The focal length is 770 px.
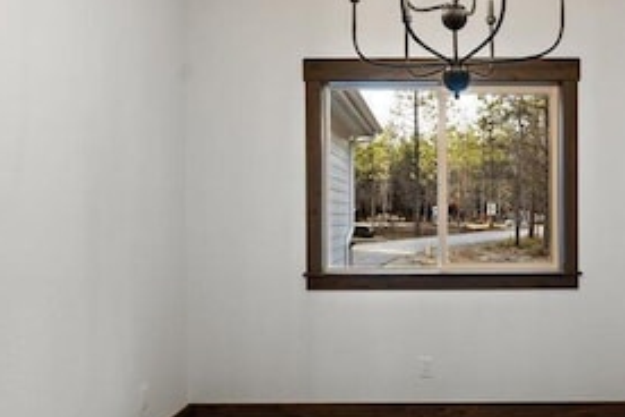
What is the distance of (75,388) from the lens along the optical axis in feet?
11.3

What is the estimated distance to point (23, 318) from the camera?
306cm

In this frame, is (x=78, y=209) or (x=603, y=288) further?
(x=603, y=288)

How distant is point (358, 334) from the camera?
4784 millimetres

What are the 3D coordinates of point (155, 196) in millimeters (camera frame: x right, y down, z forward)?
(-834, -67, 4437)

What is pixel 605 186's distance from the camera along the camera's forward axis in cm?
456

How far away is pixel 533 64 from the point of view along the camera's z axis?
4.61 meters

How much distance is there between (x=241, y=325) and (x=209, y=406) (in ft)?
1.76

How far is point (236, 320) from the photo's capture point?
489 cm

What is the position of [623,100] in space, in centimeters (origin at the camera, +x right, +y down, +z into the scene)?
(193, -67, 455)

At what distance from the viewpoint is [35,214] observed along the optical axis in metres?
3.15

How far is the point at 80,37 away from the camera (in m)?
3.57

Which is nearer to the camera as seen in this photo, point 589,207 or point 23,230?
point 23,230

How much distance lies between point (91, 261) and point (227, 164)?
4.83 ft

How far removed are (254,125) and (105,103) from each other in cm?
125

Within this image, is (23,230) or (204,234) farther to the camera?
(204,234)

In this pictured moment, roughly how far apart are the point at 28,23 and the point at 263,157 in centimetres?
195

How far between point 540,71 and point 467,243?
3.88 ft

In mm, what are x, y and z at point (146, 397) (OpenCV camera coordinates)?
(-846, 995, 4237)

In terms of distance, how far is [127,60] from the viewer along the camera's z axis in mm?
4075

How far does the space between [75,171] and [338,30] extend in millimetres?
2013
